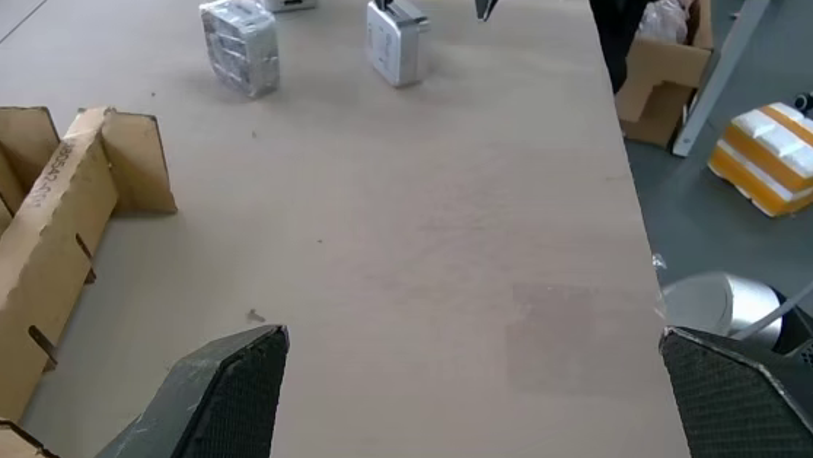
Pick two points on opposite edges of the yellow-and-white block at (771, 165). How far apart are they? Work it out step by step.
Real size ≈ 25.2 cm
Endpoints: (746, 197), (810, 119)
Apparent size = √((810 − 746)² + (197 − 119)²) = 101 px
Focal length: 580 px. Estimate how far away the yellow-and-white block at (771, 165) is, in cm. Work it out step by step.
Depth = focal length × real size ÷ apparent size = 580 × 25.2 ÷ 101 = 144.7 cm
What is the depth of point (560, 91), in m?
0.350
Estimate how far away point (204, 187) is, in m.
0.279
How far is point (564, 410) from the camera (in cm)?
21.6
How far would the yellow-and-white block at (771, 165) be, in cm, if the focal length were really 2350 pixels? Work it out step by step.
Depth = focal length × real size ÷ apparent size = 2350 × 25.2 ÷ 101 = 586.3 cm
